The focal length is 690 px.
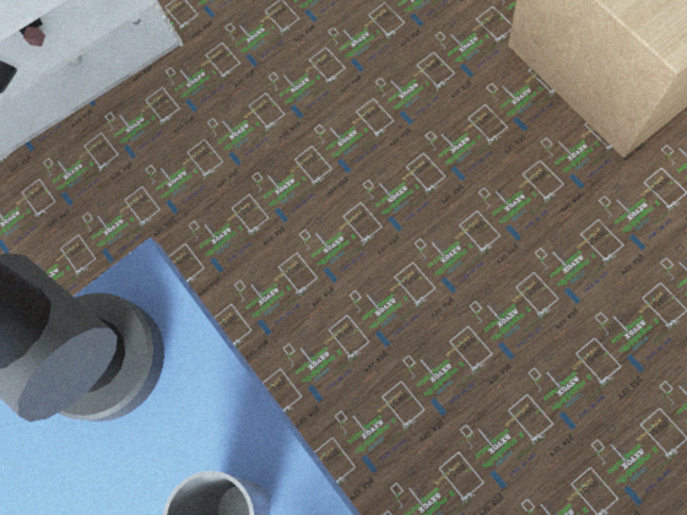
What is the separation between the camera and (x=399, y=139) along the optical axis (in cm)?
168.2

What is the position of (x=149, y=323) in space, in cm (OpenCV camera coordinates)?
(-17.7, 6.0, 63.6)

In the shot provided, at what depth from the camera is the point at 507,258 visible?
1.568 m

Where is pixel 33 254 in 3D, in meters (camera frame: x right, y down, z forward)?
(-0.759, -0.007, 1.717)

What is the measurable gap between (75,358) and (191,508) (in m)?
0.153

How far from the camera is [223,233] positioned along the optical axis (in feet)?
5.480

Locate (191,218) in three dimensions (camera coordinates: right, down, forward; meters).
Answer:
(-0.367, -0.093, 1.691)

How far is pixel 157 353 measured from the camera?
63.3 centimetres

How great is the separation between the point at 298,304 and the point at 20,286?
1.144 m

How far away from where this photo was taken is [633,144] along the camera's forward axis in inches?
60.48

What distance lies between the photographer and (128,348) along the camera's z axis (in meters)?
0.622

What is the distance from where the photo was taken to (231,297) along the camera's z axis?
5.326 ft

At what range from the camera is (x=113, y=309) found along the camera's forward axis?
2.081 ft

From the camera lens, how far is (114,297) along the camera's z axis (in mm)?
639
